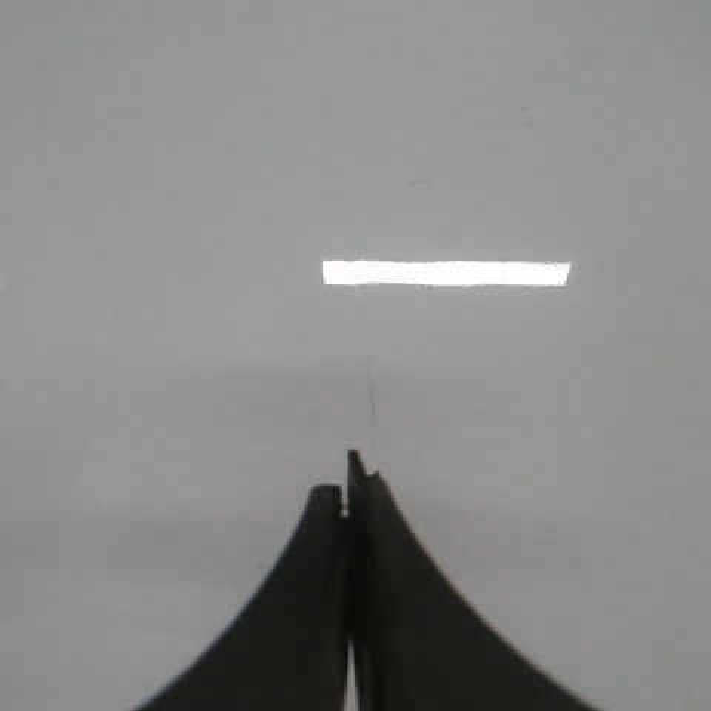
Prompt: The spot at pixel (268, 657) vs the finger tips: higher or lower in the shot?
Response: lower

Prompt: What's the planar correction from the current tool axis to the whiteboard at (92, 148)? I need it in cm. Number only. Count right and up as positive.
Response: (-11.3, +3.6)

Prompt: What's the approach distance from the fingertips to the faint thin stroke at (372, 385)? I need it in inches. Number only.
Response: 7.5

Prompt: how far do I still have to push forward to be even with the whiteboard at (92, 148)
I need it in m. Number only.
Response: 0.232

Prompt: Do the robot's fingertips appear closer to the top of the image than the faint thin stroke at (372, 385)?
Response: no

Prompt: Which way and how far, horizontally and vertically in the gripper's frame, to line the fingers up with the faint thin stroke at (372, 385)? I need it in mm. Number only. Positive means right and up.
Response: (+10, -59)

